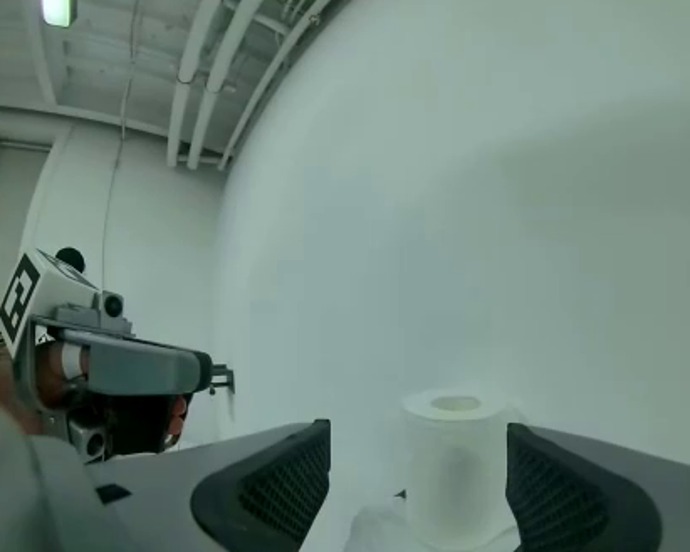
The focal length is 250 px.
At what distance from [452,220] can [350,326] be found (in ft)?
0.684

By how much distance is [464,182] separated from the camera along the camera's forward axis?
9.62 inches

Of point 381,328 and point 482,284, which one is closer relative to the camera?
point 482,284

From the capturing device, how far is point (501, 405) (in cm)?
16.5

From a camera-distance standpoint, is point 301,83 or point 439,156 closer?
point 439,156

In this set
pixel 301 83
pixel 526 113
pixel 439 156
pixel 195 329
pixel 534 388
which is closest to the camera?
pixel 534 388

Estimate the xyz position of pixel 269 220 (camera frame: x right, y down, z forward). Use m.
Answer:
(-0.233, -0.168, 0.790)

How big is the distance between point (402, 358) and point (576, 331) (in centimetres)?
18.6

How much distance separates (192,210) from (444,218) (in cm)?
225.1

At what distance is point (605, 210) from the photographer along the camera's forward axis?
4.98 inches

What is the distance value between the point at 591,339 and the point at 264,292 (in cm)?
72.1

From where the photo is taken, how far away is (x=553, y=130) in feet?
0.548

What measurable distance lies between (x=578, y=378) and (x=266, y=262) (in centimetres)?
74.7

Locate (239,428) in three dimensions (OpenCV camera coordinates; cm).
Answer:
(-43.1, 56.4, 88.1)

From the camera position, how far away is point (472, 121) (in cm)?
24.6

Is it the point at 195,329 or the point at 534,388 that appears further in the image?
the point at 195,329

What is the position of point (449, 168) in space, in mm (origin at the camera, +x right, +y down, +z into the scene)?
(113, -126, 264)

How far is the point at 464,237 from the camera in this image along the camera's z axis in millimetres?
234

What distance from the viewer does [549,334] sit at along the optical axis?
0.150 meters

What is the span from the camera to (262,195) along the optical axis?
0.923 meters

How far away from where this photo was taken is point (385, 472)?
267mm

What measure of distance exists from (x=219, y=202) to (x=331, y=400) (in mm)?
2188

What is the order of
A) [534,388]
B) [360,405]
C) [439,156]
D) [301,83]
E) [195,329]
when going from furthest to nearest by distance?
[195,329]
[301,83]
[360,405]
[439,156]
[534,388]
